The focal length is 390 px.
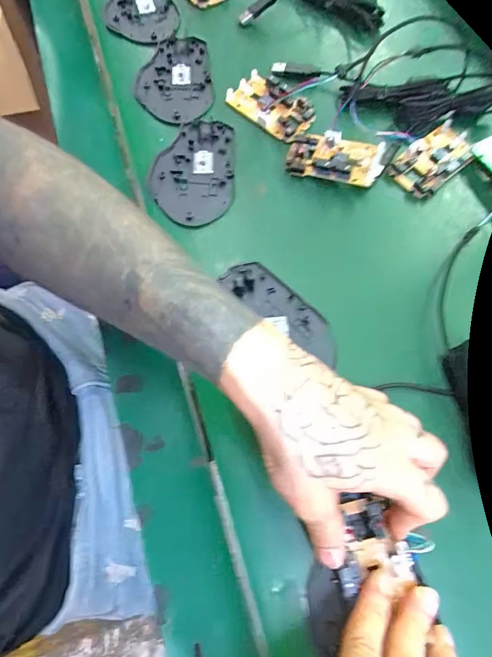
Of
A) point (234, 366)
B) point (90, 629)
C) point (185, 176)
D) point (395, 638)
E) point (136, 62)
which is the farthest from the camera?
point (90, 629)

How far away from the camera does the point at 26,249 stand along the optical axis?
0.685 feet

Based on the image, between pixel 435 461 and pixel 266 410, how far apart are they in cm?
12.3

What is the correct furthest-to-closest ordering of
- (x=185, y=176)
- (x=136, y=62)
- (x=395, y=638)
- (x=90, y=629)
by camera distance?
(x=90, y=629) > (x=136, y=62) > (x=185, y=176) > (x=395, y=638)

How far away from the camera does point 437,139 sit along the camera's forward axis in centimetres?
35.9

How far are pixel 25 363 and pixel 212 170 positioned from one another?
22.9 centimetres

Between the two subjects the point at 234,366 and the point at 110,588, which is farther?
the point at 110,588

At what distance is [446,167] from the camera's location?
13.38 inches

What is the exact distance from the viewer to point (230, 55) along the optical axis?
17.85 inches

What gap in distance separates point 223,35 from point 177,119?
0.512 feet

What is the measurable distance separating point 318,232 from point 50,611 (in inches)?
16.16

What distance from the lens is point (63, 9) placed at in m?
0.393

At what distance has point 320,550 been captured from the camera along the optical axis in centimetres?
22.7

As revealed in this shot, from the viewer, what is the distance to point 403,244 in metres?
0.337

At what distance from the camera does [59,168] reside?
0.686ft

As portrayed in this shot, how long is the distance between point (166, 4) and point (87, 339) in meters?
0.374

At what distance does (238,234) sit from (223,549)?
0.779 feet

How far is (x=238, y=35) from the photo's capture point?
428 mm

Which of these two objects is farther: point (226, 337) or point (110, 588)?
point (110, 588)

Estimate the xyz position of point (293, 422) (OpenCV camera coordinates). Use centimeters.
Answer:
(2.3, 4.5, 18.4)

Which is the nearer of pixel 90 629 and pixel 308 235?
pixel 308 235

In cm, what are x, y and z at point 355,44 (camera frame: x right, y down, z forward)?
(11.8, -30.6, 41.6)

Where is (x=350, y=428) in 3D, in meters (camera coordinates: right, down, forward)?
(0.052, 0.050, 0.193)
